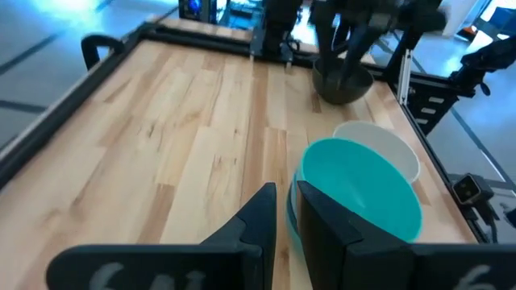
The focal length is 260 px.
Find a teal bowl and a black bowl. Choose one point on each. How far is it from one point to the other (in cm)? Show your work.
Teal bowl: pixel (350, 172), depth ~ 36.2 cm
Black bowl: pixel (343, 95), depth ~ 60.9 cm
Offset across the image ~ 17.1 cm
Depth offset = 60.9 - 36.2 = 24.7 cm
Straight-line distance = sqrt(offset across the image**2 + depth offset**2) = sqrt(17.1**2 + 24.7**2) = 30.0 cm
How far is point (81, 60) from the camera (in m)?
2.10
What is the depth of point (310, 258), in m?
0.09
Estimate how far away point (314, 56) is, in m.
0.79
